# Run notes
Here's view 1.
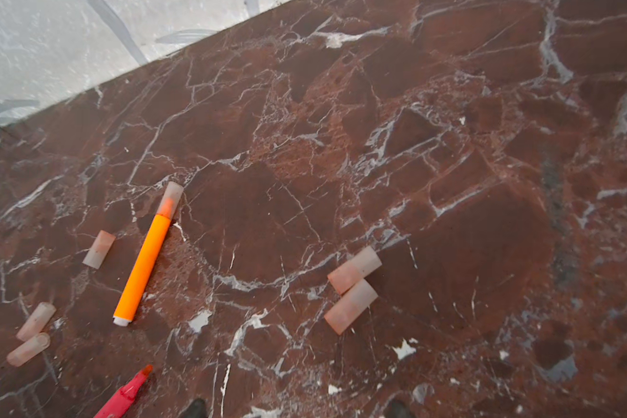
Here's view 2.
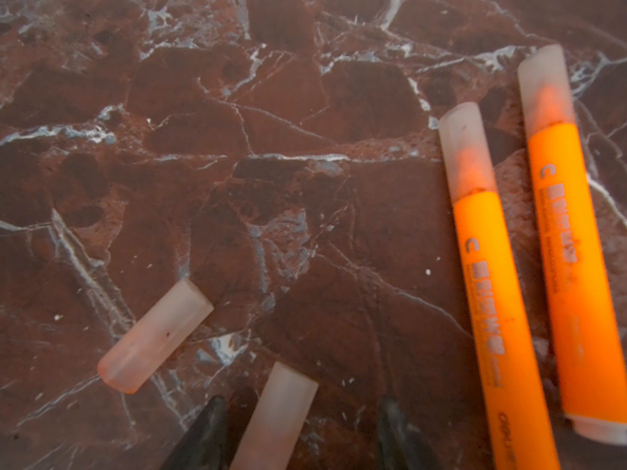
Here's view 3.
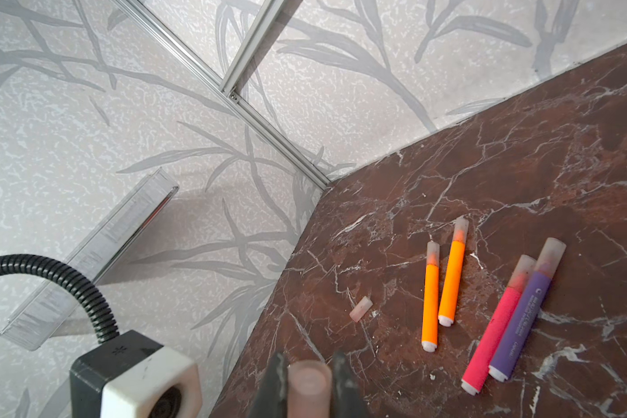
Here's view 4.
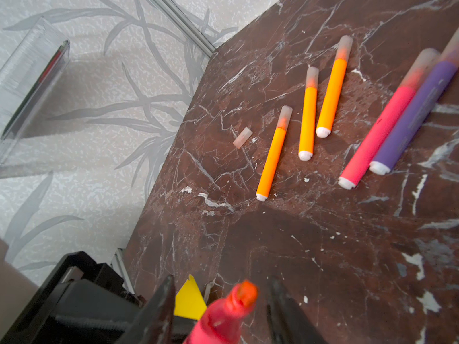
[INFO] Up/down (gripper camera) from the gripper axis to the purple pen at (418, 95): up
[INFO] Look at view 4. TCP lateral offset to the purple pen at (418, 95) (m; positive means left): -0.172
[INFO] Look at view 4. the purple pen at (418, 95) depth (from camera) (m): 0.164
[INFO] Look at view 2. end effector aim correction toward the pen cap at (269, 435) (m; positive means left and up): 0.008, -0.009
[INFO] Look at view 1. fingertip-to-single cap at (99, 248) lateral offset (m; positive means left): 0.195
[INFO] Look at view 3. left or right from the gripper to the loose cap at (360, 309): right
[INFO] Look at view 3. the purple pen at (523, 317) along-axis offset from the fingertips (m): 0.128
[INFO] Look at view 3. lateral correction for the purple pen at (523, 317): right
